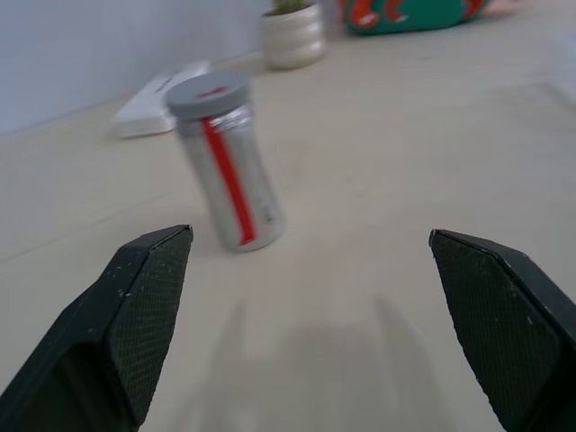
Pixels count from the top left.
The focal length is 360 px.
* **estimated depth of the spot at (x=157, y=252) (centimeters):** 7.7
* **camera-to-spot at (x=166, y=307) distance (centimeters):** 8.2
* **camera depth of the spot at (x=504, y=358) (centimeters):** 6.9
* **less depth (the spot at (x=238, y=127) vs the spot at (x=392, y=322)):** spot at (x=392, y=322)
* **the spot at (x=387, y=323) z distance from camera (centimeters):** 17.6
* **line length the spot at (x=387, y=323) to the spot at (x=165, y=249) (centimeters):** 13.0
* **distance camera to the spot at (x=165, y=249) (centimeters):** 8.2
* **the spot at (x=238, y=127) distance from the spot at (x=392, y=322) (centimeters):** 13.5
